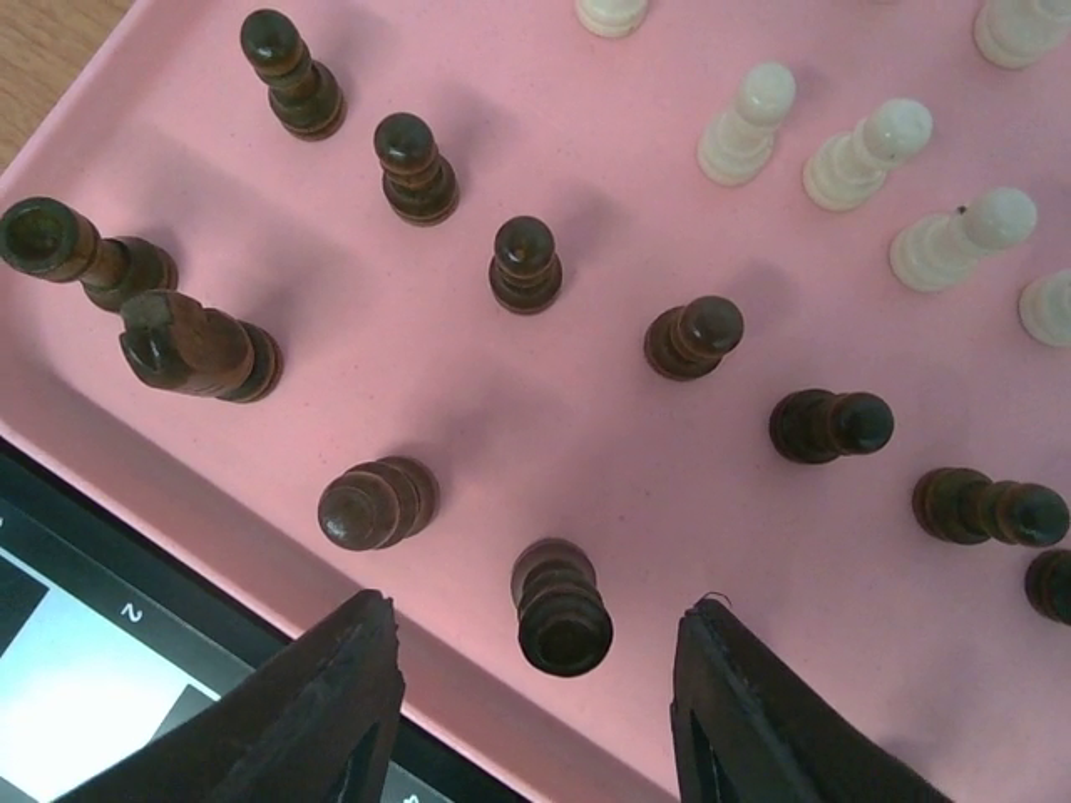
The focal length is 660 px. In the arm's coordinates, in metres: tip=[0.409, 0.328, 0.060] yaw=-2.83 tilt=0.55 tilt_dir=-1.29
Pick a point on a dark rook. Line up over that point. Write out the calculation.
Dark rook: pixel (561, 608)
Going straight down, the gripper lands at: (543, 632)
Offset right in the picture ≈ 0.002 m
Offset up in the picture ≈ 0.004 m
Picture right, in the arm's axes = (cos(yaw), sin(yaw)) = (cos(-2.83), sin(-2.83)) = (-0.952, -0.307)
Picture up, in the arm's axes = (-sin(yaw), cos(yaw)) = (0.307, -0.952)
Move = offset right * picture right + offset up * picture up = 0.002 * (-0.952, -0.307) + 0.004 * (0.307, -0.952) = (-0.001, -0.004) m
Goal = tip + move = (0.409, 0.328) + (-0.001, -0.004) = (0.408, 0.324) m
Length of the move = sqrt((-0.001)^2 + (-0.004)^2) = 0.004 m
Lined up before moving (within 0.02 m)? 0.004 < 0.02, so yes
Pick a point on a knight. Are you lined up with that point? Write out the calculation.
Knight: pixel (194, 347)
Going straight down, the gripper lands at: (543, 632)
Offset right in the picture ≈ -0.057 m
Offset up in the picture ≈ 0.044 m
Picture right, in the arm's axes = (cos(yaw), sin(yaw)) = (cos(-2.83), sin(-2.83)) = (-0.952, -0.307)
Picture up, in the arm's axes = (-sin(yaw), cos(yaw)) = (0.307, -0.952)
Move = offset right * picture right + offset up * picture up = -0.057 * (-0.952, -0.307) + 0.044 * (0.307, -0.952) = (0.068, -0.024) m
Goal = tip + move = (0.409, 0.328) + (0.068, -0.024) = (0.477, 0.304) m
Length of the move = sqrt(0.068^2 + (-0.024)^2) = 0.072 m
Lined up (within 0.02 m)? 0.072 >= 0.02, so no
